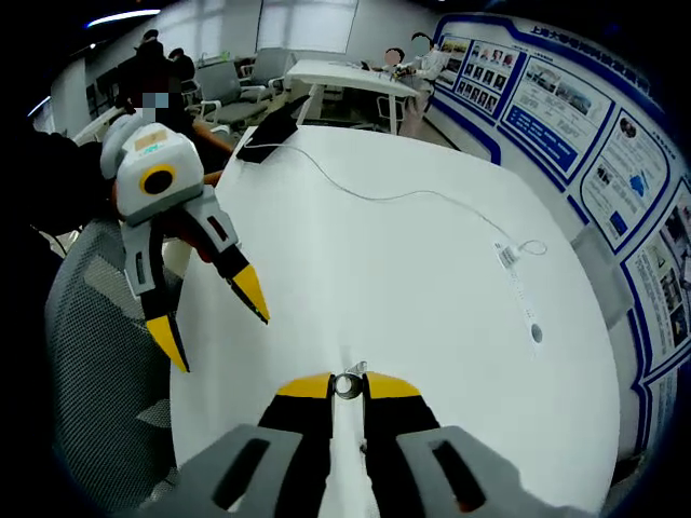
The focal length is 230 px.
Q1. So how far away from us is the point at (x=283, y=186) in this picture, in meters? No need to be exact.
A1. Roughly 0.40 meters.

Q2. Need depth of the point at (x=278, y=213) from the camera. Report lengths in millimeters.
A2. Roughly 361 millimeters.

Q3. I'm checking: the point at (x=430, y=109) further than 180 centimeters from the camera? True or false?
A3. True.

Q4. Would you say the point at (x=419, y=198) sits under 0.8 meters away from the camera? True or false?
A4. True.

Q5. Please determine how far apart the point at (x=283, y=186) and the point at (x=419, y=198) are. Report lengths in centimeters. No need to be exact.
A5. Roughly 28 centimeters.

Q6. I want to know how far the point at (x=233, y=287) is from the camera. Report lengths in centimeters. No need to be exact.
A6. Roughly 17 centimeters.

